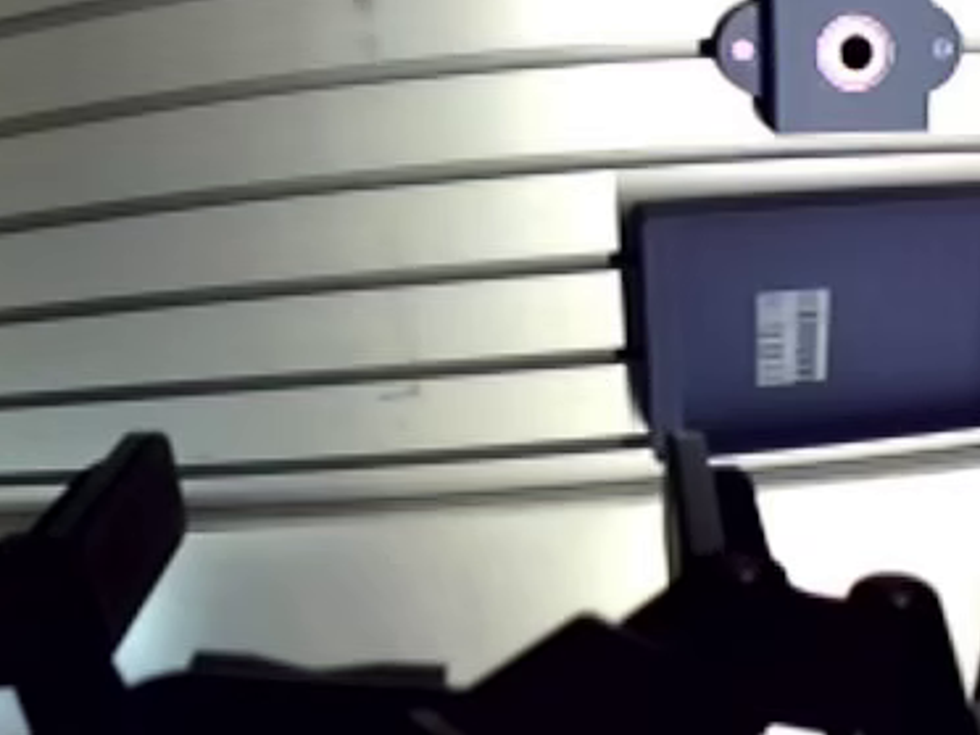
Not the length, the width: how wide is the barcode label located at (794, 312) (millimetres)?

37 millimeters

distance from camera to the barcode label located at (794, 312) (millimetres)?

493 millimeters

